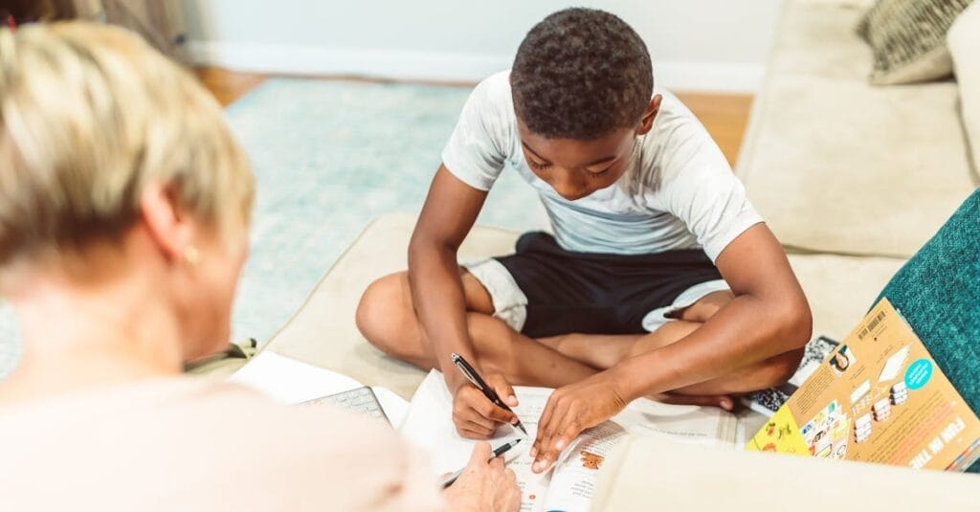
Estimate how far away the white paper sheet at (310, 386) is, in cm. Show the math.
Edge pixels: (244, 366), (406, 416)
Physical span ≈ 24.9 cm
Apparent span = √((406 − 244)² + (416 − 366)²) = 170 px
Focal length ≈ 880 px
Distance from the camera = focal length × physical span ÷ apparent span = 880 × 24.9 ÷ 170 = 128.9 cm
